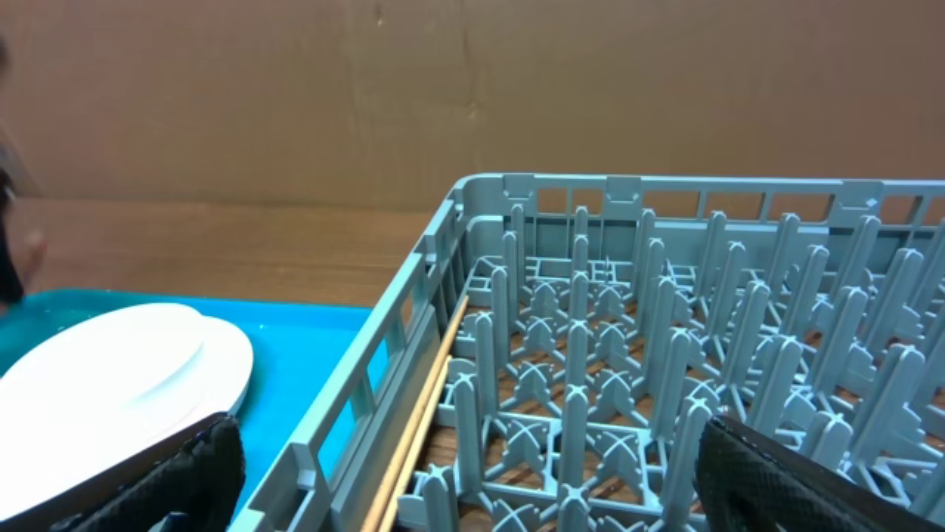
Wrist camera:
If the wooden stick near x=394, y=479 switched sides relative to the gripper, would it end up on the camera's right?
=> Yes.
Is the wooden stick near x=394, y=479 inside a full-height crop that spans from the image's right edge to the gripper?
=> No.
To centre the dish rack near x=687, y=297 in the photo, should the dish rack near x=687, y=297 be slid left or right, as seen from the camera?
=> Left.
